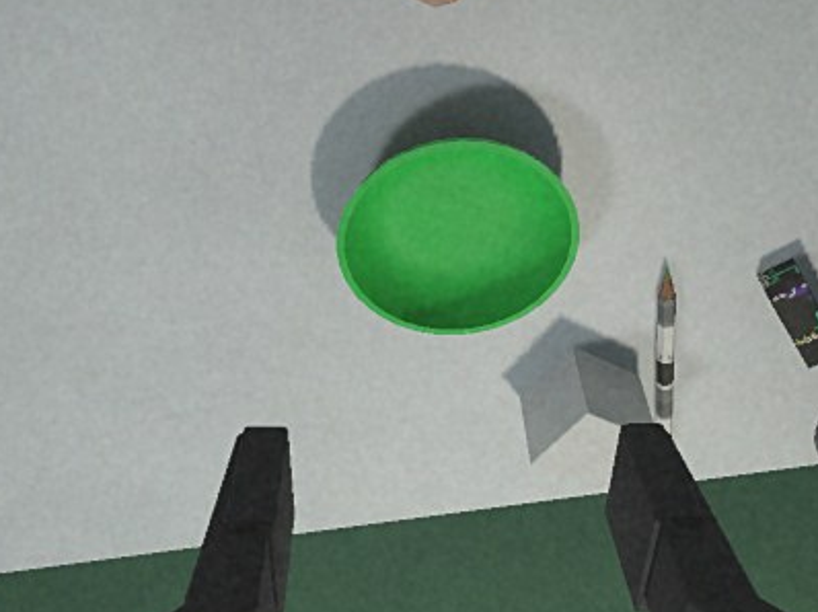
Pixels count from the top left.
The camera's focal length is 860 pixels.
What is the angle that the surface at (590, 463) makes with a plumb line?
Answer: 90°
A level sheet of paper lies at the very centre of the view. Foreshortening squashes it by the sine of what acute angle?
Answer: 48°
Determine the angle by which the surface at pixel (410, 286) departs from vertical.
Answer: 47°
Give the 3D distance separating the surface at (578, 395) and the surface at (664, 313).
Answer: 2.0 inches
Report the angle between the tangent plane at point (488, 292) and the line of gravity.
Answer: 44°
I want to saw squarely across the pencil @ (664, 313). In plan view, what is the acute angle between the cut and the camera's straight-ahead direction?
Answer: 79°
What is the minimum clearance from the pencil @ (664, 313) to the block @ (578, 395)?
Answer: 0.3 inches
